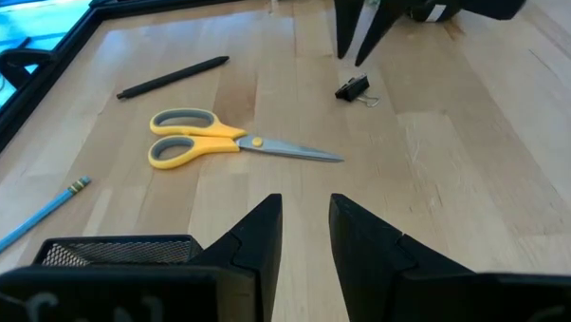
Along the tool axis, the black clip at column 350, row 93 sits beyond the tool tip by 8.7 inches.
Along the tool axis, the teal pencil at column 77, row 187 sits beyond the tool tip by 6.4 inches.
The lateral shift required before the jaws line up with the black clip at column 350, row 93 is 2.5 inches to the right.
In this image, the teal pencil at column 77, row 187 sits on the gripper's left.
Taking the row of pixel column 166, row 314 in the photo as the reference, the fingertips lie above it.
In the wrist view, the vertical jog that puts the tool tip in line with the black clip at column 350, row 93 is 0.3 inches up.
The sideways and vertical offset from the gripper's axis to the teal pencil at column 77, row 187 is 7.9 inches to the left and 2.8 inches down.
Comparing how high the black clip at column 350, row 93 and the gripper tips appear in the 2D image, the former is higher.
